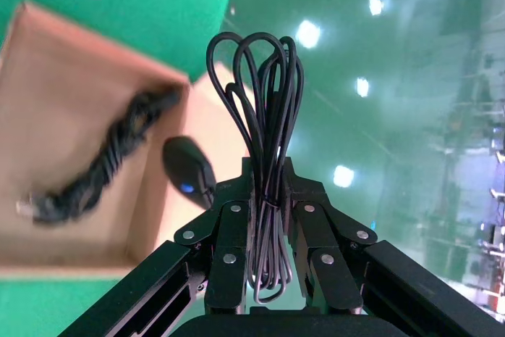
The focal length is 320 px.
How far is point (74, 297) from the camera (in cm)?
36.0
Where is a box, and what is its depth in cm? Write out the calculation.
Location: (69, 76)
Edge pixels: (68, 276), (138, 54)
Size in pixels = sqrt((138 - 68)^2 + (276 - 54)^2) = 233 px
Real size: about 24.3 cm
Distance from the camera = focal length * real size / size in pixels = 320 * 24.3 / 233 = 33.4 cm
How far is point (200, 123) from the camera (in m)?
0.43
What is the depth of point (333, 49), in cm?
144.7
